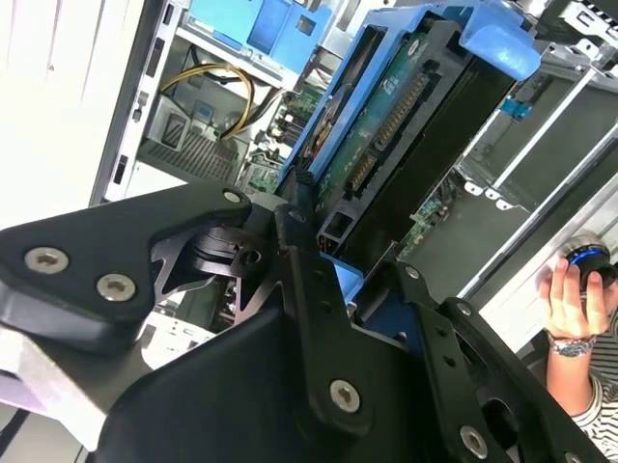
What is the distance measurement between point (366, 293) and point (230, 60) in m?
0.205

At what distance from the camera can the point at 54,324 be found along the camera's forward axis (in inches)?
2.40

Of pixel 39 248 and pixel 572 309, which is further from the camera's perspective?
pixel 572 309

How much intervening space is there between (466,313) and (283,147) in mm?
359

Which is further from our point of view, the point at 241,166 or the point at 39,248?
the point at 241,166

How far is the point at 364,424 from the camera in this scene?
61 mm

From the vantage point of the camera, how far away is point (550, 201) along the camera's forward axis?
314 mm

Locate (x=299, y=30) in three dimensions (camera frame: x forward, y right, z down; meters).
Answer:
(0.249, -0.005, -0.131)

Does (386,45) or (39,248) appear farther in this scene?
(386,45)

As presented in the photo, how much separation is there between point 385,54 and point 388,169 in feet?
0.140

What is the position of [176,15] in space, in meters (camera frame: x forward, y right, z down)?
(0.246, -0.085, -0.139)

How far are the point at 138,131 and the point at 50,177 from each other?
283 millimetres

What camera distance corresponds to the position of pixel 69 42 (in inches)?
16.00

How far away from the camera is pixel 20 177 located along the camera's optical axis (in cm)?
48.3

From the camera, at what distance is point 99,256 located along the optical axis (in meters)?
0.071

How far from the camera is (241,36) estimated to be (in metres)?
0.250

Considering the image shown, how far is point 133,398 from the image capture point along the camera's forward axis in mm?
55
